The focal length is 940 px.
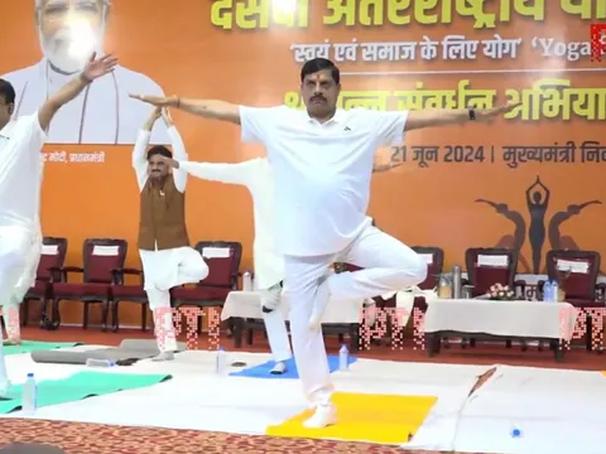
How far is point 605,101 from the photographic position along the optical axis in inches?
398

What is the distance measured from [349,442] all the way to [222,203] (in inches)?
277

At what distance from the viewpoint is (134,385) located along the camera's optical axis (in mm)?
5906

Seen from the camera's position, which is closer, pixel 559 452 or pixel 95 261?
pixel 559 452

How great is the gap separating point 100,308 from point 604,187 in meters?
5.93

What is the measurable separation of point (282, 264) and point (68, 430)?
2735 millimetres

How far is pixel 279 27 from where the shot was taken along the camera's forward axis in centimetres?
1091

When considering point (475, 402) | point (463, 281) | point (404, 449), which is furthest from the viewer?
point (463, 281)

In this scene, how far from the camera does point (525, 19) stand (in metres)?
10.3

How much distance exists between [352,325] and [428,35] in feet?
11.6

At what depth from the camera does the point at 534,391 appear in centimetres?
616

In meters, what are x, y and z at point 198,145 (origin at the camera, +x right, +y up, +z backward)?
(-1.22, 0.96, -11.06)

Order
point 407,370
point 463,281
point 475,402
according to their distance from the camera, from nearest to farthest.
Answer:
point 475,402, point 407,370, point 463,281

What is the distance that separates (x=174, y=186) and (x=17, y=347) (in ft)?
7.41

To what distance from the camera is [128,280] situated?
439 inches

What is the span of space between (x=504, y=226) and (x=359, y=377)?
4043mm

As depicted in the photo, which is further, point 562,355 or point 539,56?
point 539,56

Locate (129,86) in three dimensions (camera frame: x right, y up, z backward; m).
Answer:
(-2.08, 1.69, -11.29)

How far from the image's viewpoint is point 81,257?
447 inches

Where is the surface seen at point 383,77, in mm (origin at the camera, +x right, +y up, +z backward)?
(902, 1684, -10621)

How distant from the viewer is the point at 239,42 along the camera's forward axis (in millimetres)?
11015

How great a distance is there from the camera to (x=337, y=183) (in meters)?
4.44

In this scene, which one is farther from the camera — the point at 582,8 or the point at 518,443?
the point at 582,8
